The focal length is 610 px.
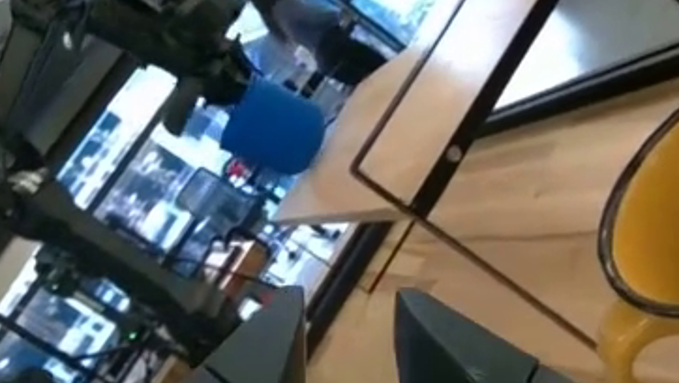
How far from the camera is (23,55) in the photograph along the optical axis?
0.601m

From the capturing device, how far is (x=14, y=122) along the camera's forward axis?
639 mm

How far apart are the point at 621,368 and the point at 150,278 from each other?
1.858 feet

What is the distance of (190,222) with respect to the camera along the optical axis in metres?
4.329

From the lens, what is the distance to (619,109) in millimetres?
499

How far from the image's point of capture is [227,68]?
613 millimetres

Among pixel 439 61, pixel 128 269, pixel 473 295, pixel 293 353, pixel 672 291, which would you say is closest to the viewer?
pixel 293 353

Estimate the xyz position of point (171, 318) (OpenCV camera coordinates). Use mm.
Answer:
(-198, 148, 702)

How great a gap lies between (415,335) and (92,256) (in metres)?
0.663

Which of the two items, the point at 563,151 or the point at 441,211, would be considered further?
the point at 441,211

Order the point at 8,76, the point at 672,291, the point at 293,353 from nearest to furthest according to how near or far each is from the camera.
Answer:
the point at 293,353 → the point at 672,291 → the point at 8,76

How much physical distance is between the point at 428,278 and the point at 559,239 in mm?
174

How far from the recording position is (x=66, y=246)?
2.229 ft

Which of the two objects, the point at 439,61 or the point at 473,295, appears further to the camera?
the point at 473,295

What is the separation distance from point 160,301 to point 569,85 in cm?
49.1

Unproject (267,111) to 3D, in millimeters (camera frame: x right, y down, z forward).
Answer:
(-70, -76, 581)

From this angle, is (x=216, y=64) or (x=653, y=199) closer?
(x=653, y=199)

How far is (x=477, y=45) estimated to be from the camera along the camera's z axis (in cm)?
37.9

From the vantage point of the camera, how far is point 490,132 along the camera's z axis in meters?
0.693

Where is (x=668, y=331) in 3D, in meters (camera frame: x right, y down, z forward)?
(0.116, 0.049, 0.219)

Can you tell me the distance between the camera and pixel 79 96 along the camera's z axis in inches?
165.85

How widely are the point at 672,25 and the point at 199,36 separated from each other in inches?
88.69

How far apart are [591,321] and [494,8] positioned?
8.10 inches
